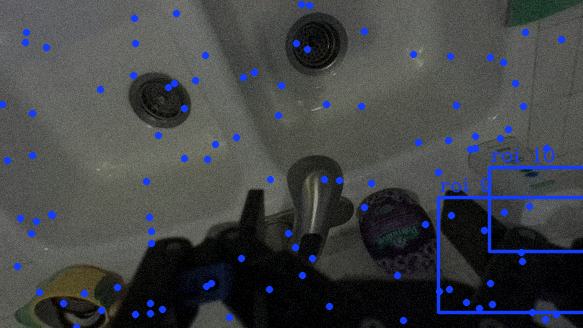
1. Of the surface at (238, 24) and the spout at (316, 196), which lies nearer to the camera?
Out of the surface at (238, 24) and the spout at (316, 196), closest to the camera is the spout at (316, 196).
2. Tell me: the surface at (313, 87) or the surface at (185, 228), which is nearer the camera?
Of the surface at (313, 87) and the surface at (185, 228), nearest the camera position is the surface at (185, 228).
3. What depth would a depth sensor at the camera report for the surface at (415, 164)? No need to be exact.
In this image, the depth of the surface at (415, 164) is roughly 52cm.
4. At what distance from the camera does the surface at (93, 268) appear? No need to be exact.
The distance from the camera to the surface at (93, 268) comes out to 57cm.
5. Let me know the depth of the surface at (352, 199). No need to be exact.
The z-distance from the camera to the surface at (352, 199) is 55cm.
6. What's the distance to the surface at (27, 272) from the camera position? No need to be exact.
Seen from the camera, the surface at (27, 272) lies at a depth of 58cm.
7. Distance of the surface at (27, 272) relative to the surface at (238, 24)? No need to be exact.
The actual distance between the surface at (238, 24) and the surface at (27, 272) is close to 56cm.
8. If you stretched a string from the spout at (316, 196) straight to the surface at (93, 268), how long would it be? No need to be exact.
The distance of the spout at (316, 196) from the surface at (93, 268) is about 48cm.
